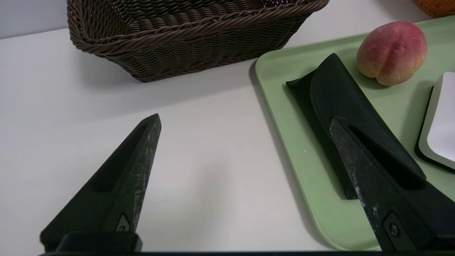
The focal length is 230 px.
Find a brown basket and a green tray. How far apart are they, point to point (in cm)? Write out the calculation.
Brown basket: at (168, 38), depth ≈ 23.5 cm
Green tray: at (399, 100), depth ≈ 29.8 cm
Gap in the image plane ≈ 29.2 cm
Depth gap = 29.8 - 23.5 = 6.3 cm
Straight-line distance = sqrt(gap in the image plane^2 + depth gap^2) = sqrt(29.2^2 + 6.3^2) = 29.9 cm
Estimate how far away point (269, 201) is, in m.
0.245
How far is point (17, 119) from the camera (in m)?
0.311
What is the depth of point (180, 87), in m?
0.327
